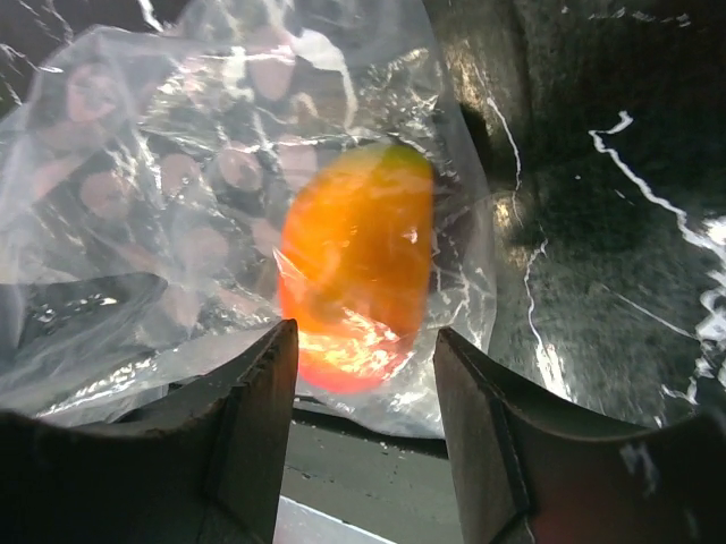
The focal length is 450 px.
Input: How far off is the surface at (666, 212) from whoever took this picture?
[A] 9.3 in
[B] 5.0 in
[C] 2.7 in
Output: B
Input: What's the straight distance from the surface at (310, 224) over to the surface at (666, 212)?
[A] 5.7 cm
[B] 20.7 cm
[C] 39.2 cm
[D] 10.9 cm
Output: D
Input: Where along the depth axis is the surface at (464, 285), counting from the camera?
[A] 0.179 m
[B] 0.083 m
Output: A
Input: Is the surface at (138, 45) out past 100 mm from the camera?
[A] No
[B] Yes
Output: B
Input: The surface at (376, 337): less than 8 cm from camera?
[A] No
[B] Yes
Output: A
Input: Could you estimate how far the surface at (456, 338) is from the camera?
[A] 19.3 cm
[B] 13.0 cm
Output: B
